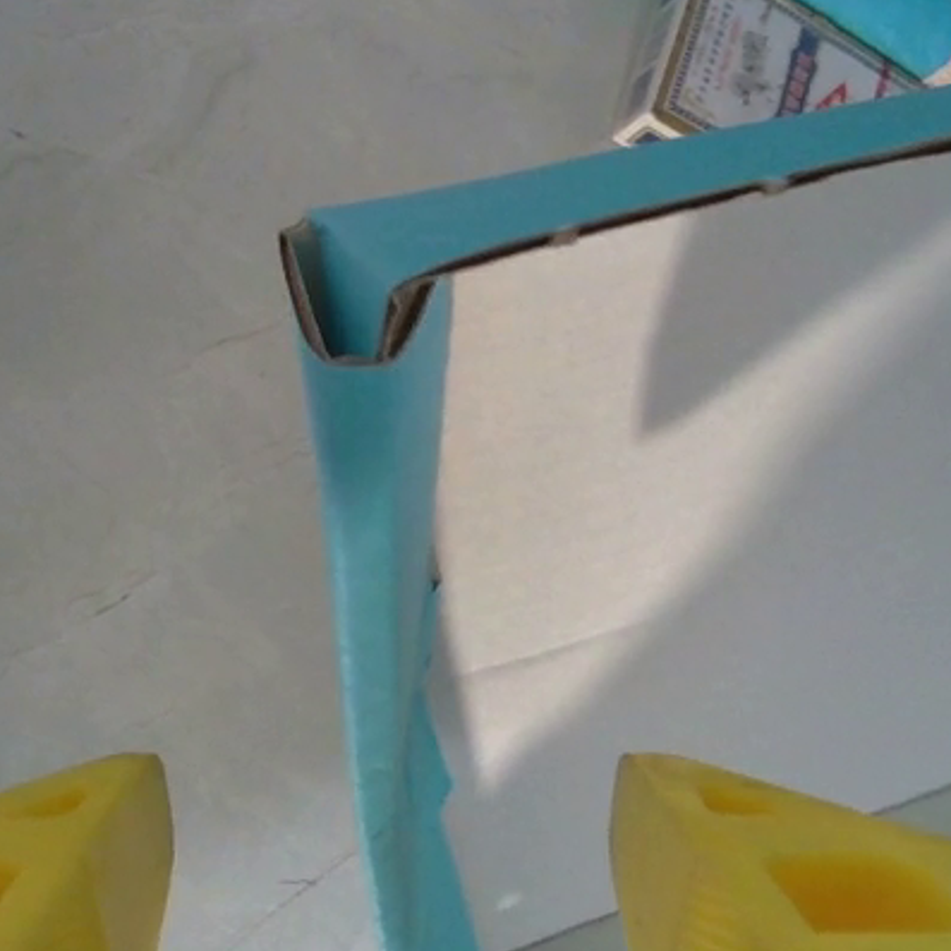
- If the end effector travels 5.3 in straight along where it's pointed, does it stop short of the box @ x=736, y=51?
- yes
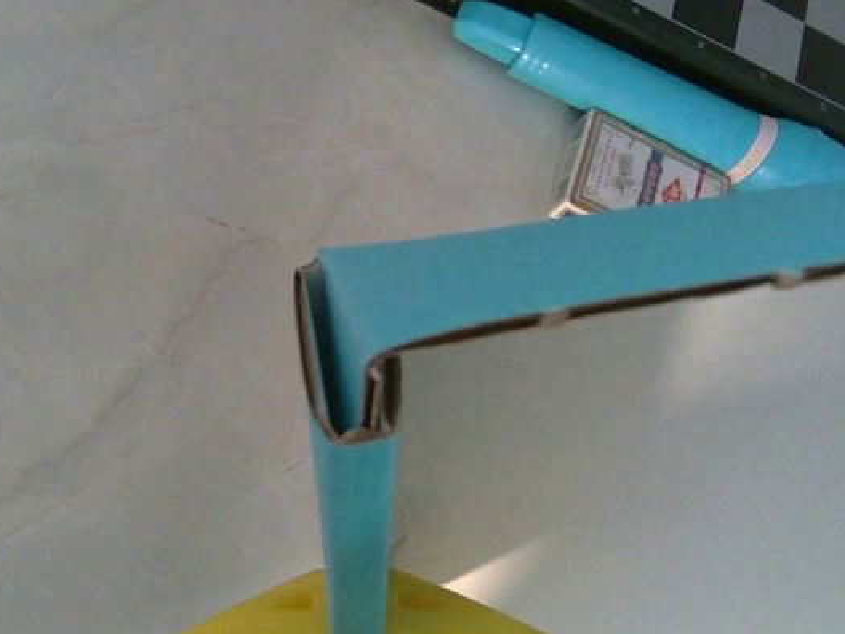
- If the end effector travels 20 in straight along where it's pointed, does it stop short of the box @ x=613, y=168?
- no
